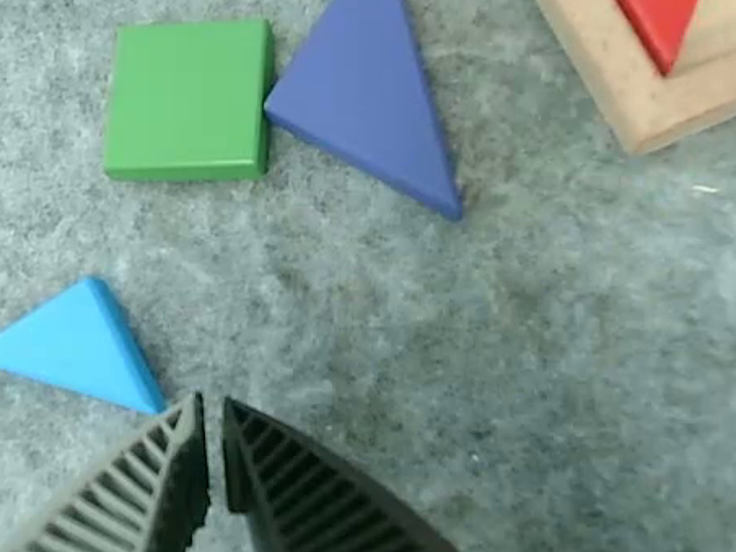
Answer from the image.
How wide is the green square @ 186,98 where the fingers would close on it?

3.5 centimeters.

